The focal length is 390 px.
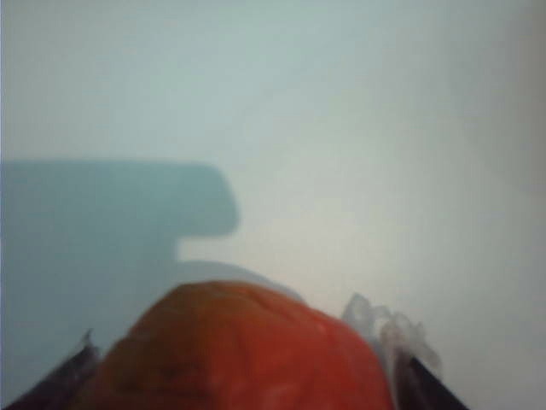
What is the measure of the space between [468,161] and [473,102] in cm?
2.2

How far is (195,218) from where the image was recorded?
127 millimetres

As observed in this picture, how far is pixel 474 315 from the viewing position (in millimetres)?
133

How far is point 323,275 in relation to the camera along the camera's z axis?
12.9 cm

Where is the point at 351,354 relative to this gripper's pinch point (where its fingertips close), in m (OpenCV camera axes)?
(0.029, 0.004, 0.015)

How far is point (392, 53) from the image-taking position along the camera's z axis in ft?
0.449

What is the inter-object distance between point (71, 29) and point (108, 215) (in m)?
0.063

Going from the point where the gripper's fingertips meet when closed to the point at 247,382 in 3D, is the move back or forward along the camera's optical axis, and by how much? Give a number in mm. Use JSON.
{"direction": "back", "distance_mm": 17}

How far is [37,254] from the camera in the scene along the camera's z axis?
4.82 inches

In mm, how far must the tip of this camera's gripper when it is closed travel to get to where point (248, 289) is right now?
26

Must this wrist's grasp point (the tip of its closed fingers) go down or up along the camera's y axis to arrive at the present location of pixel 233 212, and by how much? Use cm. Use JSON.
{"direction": "up", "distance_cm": 3.6}

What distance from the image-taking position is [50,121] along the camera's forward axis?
0.126 metres

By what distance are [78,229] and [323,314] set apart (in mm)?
84

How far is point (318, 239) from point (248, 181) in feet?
0.100

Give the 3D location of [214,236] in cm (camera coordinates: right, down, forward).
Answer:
(-2.2, 1.0, 12.7)

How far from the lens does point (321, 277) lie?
0.129 m

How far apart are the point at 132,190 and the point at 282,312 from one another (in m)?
0.063

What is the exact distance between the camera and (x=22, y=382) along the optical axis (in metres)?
0.120

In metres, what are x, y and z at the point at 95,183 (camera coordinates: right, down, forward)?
(-0.059, -0.007, 0.125)

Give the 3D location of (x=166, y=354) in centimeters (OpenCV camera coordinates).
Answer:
(-2.4, 3.2, 8.4)

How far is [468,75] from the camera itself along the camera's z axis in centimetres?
13.8
